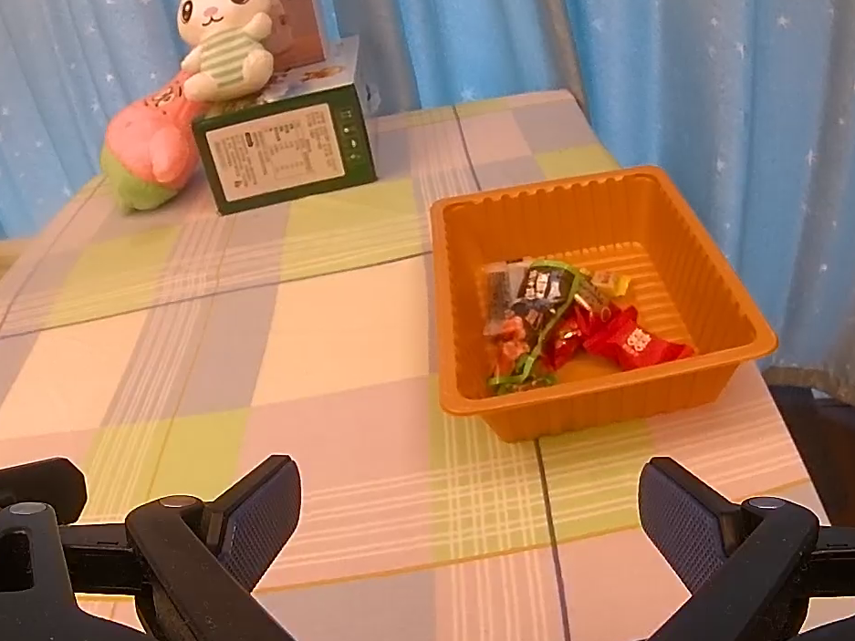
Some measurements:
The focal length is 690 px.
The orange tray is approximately 8.4in in width.
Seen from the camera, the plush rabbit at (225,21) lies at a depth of 27.9in.
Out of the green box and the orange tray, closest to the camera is the orange tray.
